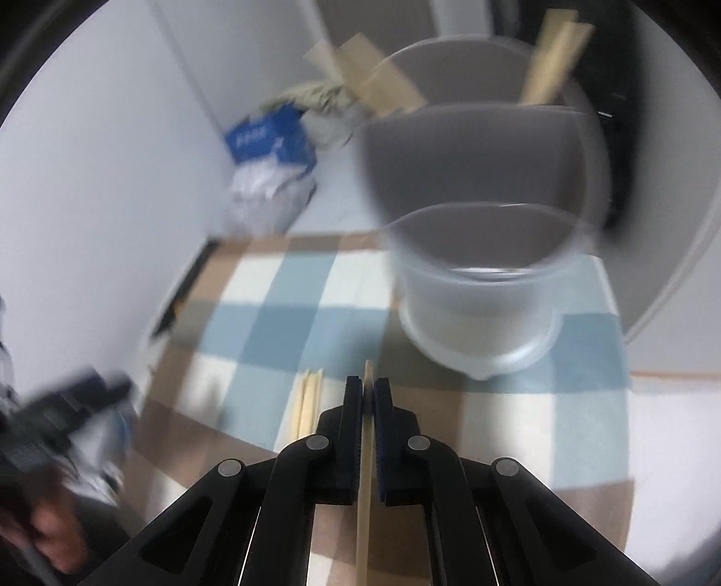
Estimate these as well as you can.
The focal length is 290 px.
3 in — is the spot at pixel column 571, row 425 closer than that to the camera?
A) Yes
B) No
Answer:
B
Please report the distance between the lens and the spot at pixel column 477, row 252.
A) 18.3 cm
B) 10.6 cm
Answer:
B
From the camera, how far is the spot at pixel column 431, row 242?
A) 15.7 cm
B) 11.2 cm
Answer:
B
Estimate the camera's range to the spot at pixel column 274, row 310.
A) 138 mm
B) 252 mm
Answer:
B
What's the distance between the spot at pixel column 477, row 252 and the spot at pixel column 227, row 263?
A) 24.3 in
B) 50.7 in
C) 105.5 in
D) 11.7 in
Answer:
D
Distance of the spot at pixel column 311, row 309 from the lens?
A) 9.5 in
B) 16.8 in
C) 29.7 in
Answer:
A
